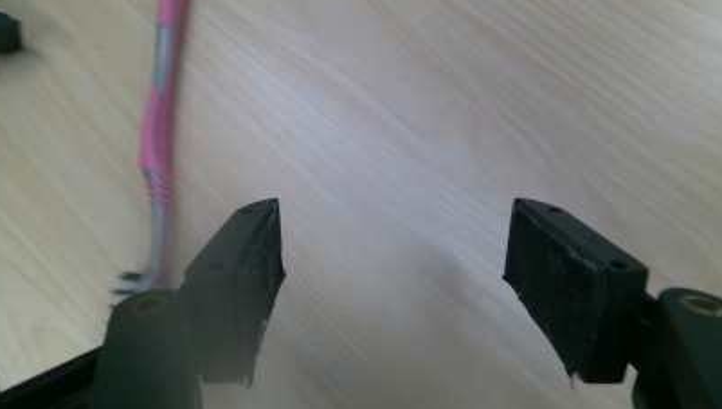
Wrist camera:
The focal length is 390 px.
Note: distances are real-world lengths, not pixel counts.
Query: Give me the direct distance from the spot at pixel (614, 388) to the spot at pixel (107, 224).
Result: 20.1 cm.
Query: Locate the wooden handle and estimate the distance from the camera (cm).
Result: I don't see a wooden handle.
Query: Find the toothbrush and give the pixel.
Result: (162, 121)
